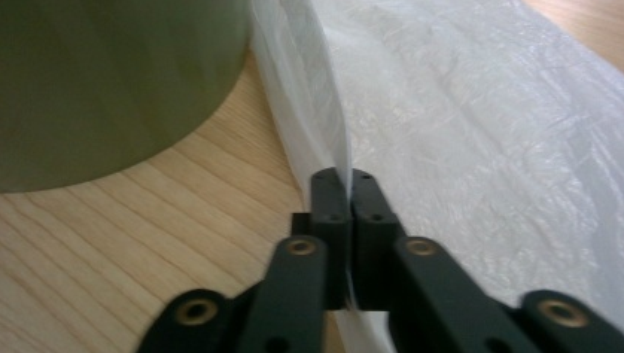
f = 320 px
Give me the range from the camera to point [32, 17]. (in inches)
The depth is 2.8 in.

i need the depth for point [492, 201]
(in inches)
Somewhere near 4.5 in.

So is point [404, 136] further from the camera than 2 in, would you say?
Yep

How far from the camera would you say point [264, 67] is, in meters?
0.148 m.

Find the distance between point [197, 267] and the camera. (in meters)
0.109 m or so.

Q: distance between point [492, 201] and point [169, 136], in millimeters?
Roughly 124 mm in a straight line.

